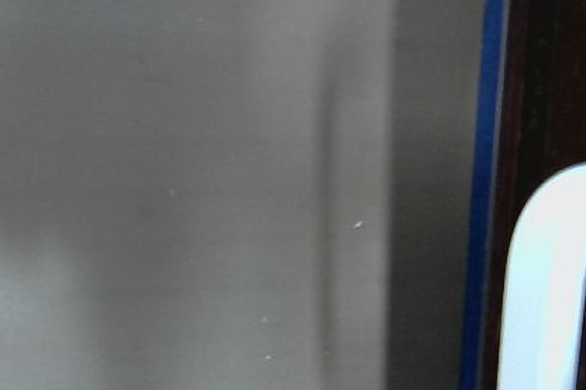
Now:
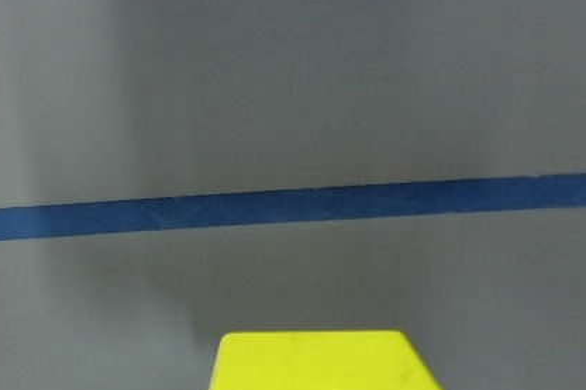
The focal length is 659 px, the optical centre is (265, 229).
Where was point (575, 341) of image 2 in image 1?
out of view
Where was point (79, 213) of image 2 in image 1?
out of view
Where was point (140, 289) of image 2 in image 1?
out of view
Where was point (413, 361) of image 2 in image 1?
out of view
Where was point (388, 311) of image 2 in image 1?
out of view
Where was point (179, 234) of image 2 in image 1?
out of view
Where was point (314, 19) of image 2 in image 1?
out of view
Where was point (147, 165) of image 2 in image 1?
out of view
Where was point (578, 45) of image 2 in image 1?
out of view
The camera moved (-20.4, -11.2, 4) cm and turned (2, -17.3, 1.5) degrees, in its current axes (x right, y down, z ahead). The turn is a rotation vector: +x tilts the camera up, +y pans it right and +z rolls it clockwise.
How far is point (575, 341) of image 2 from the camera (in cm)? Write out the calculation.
Same point in image 1: out of view, so can't triangulate
Depth ≈ 21.5 cm
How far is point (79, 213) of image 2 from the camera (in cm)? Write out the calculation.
Same point in image 1: out of view, so can't triangulate
Depth ≈ 21.0 cm
